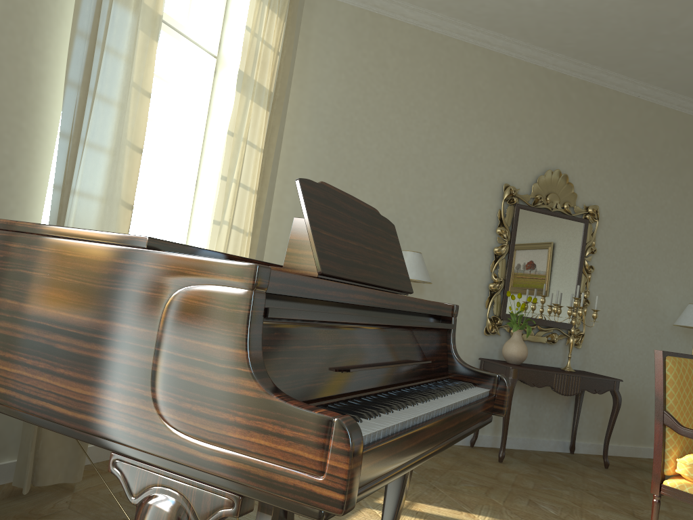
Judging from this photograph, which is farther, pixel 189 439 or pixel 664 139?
pixel 664 139

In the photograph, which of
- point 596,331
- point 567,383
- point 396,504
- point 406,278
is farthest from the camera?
point 596,331

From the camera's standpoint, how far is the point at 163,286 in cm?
123

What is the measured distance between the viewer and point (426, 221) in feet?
16.8

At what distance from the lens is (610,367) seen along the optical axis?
5.78 metres

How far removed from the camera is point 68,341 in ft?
4.33

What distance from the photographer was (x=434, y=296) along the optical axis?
16.9ft

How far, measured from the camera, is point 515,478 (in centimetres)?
438

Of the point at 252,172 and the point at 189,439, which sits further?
the point at 252,172

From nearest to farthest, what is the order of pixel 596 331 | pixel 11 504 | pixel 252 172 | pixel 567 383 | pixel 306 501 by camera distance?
pixel 306 501, pixel 11 504, pixel 252 172, pixel 567 383, pixel 596 331

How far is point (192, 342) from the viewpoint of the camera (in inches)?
46.3

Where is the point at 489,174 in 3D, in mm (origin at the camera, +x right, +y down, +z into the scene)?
(1276, -763, 5348)

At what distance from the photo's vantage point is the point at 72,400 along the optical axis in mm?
1294

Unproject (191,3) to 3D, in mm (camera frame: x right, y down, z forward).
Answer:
(-1058, -1757, 4106)

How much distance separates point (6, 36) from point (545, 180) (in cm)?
442

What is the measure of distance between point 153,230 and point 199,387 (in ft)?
10.0

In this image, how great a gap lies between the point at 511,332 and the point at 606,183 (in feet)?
5.85

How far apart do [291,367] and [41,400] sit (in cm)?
56

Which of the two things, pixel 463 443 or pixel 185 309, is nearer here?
pixel 185 309

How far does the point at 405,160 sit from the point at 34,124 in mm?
3002

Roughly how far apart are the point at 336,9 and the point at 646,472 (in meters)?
4.76

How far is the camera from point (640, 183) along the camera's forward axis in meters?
5.92

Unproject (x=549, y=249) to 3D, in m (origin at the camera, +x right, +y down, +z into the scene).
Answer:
(1.86, -0.10, 5.50)
